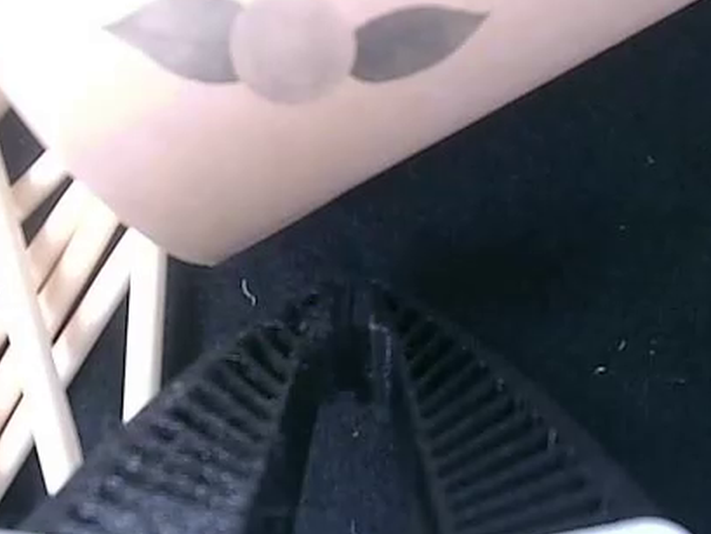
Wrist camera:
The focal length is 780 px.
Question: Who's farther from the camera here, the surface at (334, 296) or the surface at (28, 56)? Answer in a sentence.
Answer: Ranking the surface at (334, 296) and the surface at (28, 56) by depth, the farther comes out as the surface at (334, 296).

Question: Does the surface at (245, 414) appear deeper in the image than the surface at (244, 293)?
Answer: No.

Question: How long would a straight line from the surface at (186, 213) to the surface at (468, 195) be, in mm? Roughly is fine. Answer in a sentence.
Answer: The actual distance between the surface at (186, 213) and the surface at (468, 195) is close to 54 mm.

